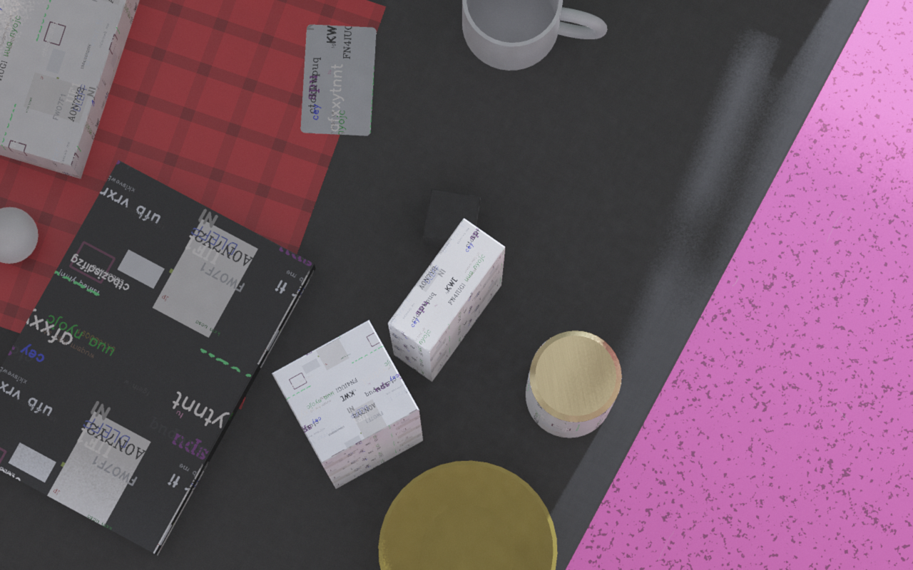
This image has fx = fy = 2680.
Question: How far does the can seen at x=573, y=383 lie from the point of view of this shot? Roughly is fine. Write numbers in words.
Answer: One hundred ninety-two centimetres.

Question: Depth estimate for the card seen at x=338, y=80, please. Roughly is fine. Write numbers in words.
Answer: Two hundred eight centimetres.

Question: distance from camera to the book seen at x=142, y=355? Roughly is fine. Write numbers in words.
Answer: Two hundred two centimetres.

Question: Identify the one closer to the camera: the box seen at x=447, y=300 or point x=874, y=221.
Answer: The box seen at x=447, y=300.

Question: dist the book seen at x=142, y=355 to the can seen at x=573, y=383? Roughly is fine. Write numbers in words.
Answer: Thirty-four centimetres.

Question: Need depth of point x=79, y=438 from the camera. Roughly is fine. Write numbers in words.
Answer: Two hundred one centimetres.

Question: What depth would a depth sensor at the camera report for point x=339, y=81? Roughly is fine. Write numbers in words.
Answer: Two hundred eight centimetres.

